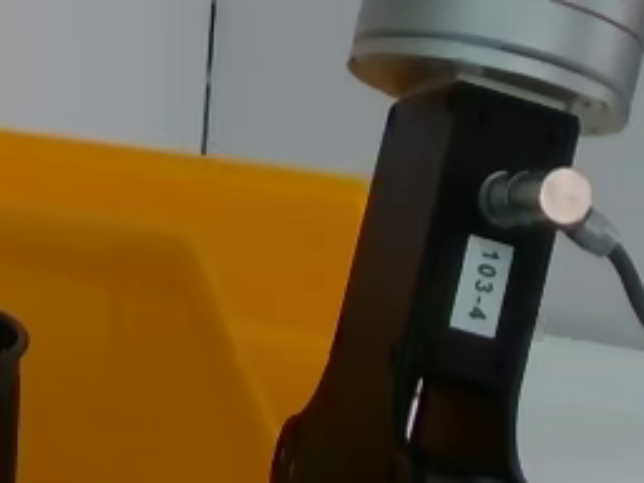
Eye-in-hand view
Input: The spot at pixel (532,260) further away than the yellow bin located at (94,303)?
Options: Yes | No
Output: No
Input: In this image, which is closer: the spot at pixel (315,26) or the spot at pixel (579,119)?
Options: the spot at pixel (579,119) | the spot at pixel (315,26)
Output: the spot at pixel (579,119)
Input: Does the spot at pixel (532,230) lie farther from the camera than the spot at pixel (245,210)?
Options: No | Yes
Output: No
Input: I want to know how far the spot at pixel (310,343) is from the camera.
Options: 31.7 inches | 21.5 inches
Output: 21.5 inches
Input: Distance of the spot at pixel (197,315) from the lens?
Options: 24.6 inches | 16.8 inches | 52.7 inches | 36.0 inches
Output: 16.8 inches
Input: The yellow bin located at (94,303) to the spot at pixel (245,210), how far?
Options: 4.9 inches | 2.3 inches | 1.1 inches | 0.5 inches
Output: 4.9 inches
